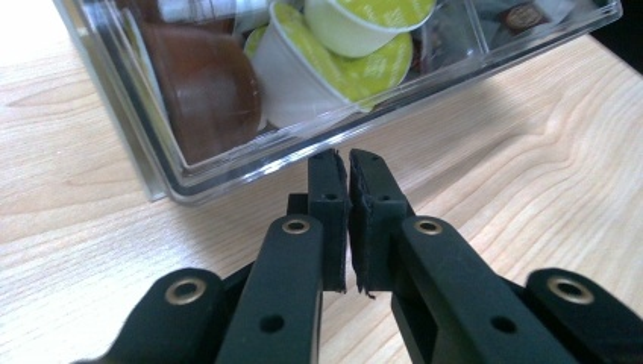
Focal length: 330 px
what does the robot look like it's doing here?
The gripper is positioned at the edge of a clear plastic container, possibly to move it or take something out.

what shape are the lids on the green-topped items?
Round, flat discs

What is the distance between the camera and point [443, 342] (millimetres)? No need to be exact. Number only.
56

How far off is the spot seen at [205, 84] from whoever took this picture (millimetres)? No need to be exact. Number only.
91

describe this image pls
A black gripper with its jaws closed sits over a light wood-grain surface, next to a clear plastic container holding white pods with green lids and some brown items.

